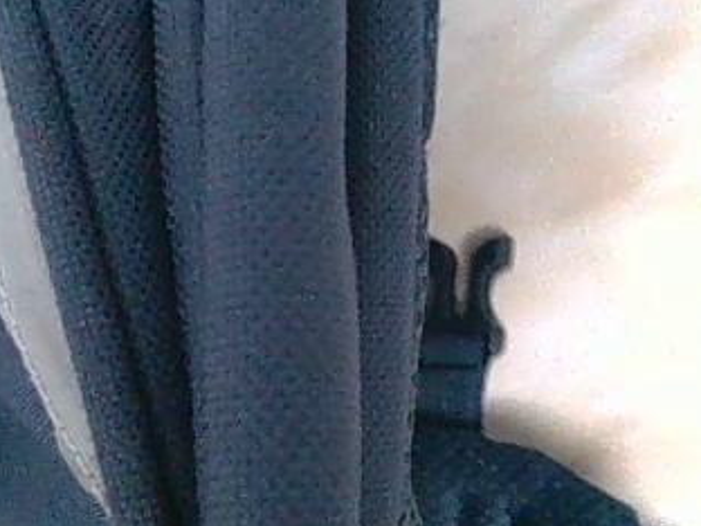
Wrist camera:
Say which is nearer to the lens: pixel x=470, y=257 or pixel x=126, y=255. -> Pixel x=126, y=255.
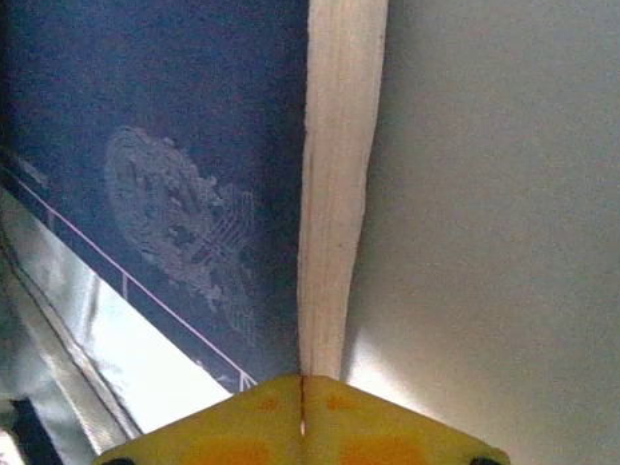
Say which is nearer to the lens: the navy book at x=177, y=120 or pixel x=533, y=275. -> Pixel x=533, y=275.
